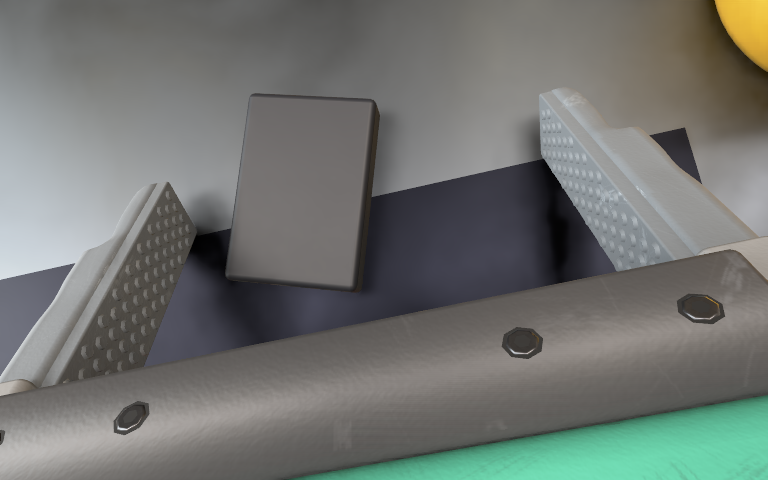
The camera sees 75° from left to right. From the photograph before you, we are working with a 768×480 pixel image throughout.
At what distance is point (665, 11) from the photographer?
0.153 meters

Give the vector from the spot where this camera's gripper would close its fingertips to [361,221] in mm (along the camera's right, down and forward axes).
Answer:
(2, 17, -7)

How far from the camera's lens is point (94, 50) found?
0.574 feet

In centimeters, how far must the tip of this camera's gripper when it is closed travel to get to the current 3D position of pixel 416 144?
2.1

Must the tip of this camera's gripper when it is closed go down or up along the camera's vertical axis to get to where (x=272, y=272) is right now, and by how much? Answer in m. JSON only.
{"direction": "down", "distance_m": 0.031}

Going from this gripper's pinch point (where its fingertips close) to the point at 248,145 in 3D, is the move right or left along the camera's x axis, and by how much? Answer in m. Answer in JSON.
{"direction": "left", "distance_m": 0.032}

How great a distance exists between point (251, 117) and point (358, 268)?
2.24 inches

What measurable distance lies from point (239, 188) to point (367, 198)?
1.52 inches

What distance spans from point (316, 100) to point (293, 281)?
0.055m

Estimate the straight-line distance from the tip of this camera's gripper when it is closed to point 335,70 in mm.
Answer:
37

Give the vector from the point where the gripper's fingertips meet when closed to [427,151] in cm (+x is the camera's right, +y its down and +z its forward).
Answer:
(2.2, -0.6, 0.5)

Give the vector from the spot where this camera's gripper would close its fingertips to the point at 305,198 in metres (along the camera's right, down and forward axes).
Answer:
(-0.015, 0.010, -0.004)

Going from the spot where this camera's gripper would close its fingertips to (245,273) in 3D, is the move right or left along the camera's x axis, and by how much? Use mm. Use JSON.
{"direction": "left", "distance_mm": 32}

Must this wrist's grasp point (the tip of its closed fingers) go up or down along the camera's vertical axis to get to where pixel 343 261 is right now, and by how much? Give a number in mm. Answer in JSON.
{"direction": "down", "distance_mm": 28}

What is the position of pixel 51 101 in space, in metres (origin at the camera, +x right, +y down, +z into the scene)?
(-0.116, -0.048, 0.174)

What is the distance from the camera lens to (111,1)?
177 millimetres

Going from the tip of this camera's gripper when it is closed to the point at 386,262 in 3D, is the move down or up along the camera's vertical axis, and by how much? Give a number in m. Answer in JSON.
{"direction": "down", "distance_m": 0.029}

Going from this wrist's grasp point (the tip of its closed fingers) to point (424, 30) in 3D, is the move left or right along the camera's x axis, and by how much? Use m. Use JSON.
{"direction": "right", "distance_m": 0.022}

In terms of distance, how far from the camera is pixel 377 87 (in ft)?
0.528

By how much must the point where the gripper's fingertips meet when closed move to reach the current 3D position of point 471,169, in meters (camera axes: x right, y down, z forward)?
(0.035, 0.000, 0.003)
